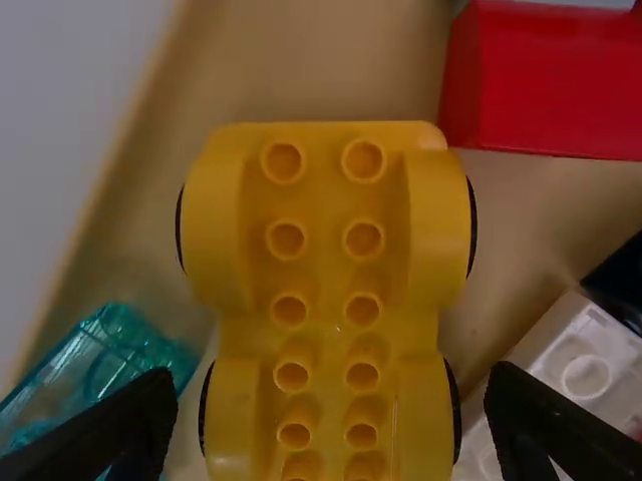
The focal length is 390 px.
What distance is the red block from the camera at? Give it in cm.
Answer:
7.3cm.
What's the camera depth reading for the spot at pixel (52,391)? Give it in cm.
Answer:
10.8cm.
